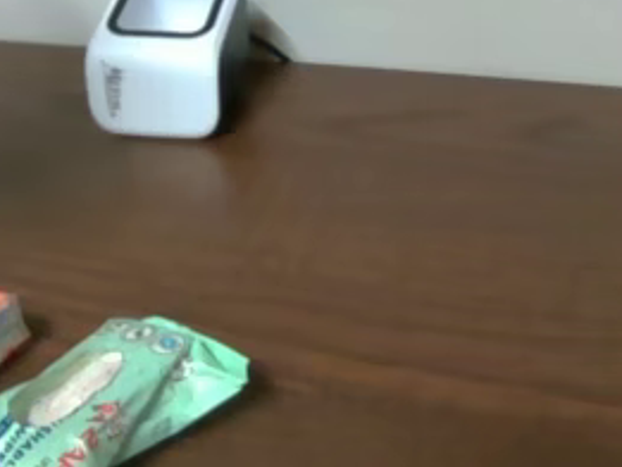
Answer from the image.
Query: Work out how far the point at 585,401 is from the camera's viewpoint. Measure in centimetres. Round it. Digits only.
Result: 31
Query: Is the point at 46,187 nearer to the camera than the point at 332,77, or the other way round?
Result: point at 46,187
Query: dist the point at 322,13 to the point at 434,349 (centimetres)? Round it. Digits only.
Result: 33
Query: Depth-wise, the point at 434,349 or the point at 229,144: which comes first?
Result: point at 434,349
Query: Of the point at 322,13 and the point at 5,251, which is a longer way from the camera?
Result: point at 322,13
